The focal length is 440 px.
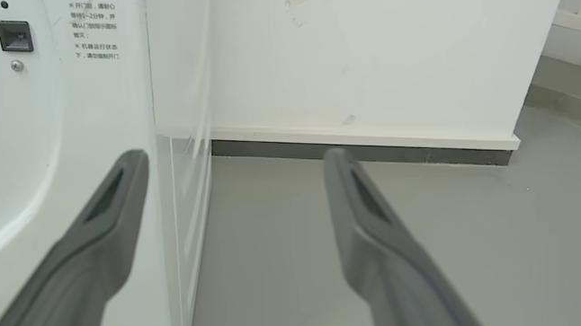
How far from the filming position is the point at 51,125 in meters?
0.32

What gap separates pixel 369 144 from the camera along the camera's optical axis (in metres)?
1.04

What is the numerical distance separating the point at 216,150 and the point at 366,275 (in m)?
0.98

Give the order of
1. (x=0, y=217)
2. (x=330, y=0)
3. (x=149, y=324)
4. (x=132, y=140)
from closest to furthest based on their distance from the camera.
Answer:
(x=132, y=140)
(x=0, y=217)
(x=149, y=324)
(x=330, y=0)

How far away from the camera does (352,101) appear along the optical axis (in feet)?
3.25

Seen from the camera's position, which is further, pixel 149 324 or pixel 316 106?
pixel 316 106

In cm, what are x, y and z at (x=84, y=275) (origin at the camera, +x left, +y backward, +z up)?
(3.5, -7.4, -2.0)

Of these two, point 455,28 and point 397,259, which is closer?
point 397,259

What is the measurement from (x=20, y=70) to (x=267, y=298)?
533 millimetres

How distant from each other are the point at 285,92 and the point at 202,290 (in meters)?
0.46

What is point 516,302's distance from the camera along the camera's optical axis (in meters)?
0.76

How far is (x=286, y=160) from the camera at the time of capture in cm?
105.9

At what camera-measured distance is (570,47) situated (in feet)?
4.85

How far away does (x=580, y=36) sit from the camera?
57.01 inches

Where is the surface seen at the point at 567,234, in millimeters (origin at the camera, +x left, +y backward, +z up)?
(-517, -907, -134)

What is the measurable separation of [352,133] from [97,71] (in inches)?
31.08

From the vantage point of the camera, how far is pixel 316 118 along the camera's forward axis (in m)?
1.01

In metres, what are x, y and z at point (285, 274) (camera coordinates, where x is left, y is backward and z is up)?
(0.010, -0.770, -0.189)

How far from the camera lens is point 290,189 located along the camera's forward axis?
3.179ft

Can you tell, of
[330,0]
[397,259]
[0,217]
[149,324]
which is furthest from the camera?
[330,0]

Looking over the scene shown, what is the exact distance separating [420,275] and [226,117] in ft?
3.10

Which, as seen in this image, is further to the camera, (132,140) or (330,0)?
(330,0)

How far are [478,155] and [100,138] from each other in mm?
945
